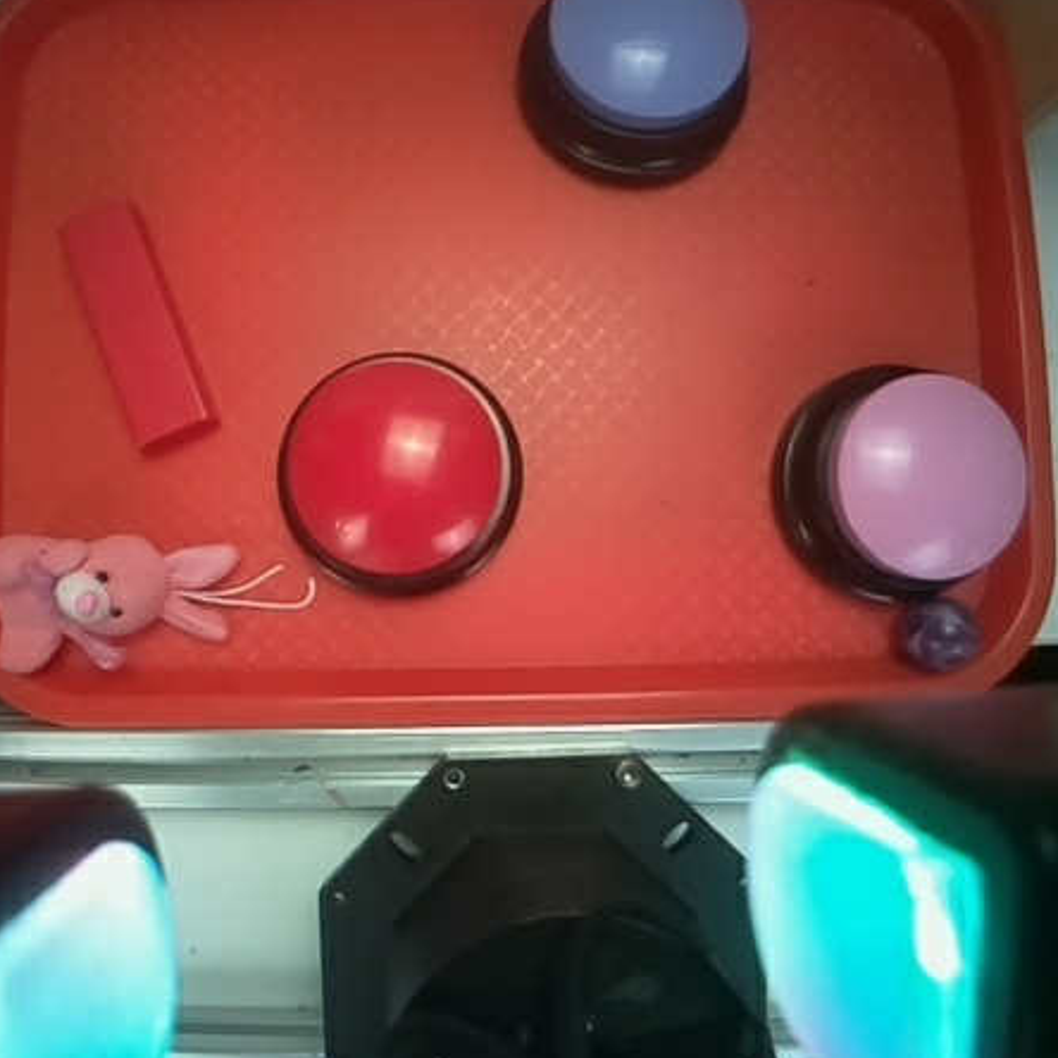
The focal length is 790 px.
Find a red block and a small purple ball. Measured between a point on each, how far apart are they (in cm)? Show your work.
Red block: pixel (134, 325), depth ≈ 28.3 cm
Small purple ball: pixel (937, 637), depth ≈ 27.2 cm
Gap in the image plane ≈ 31.0 cm
Depth gap = 28.3 - 27.2 = 1.1 cm
Straight-line distance = sqrt(gap in the image plane^2 + depth gap^2) = sqrt(31.0^2 + 1.1^2) = 31.0 cm
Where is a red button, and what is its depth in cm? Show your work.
Pixel: (399, 473)
Opposite edges: (397, 353), (397, 594)
Apparent size = 594 - 353 = 241 px
Physical size ≈ 8.2 cm
Depth = focal length * physical size / apparent size = 790 * 8.2 / 241 = 26.9 cm
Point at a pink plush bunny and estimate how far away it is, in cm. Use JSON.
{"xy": [91, 594], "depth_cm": 26.7}
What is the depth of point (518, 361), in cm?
29.2
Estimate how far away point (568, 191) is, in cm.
29.4
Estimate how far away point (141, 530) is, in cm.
28.8
